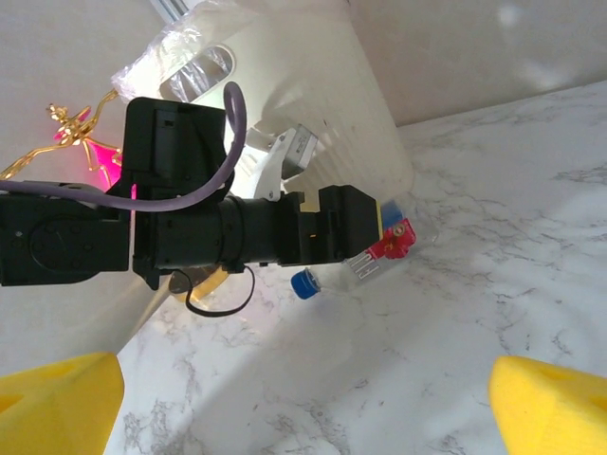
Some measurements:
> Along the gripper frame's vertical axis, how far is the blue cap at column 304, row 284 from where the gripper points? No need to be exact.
Go 16 cm down.
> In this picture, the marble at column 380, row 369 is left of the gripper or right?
From what I can see, right.
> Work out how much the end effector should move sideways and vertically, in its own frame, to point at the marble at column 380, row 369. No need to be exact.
Go 6 cm right and 17 cm down.
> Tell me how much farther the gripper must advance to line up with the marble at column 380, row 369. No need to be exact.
The marble at column 380, row 369: 17 cm.
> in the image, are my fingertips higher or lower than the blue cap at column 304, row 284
The fingertips are lower in the image.
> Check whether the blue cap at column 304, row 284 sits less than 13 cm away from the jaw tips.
nope
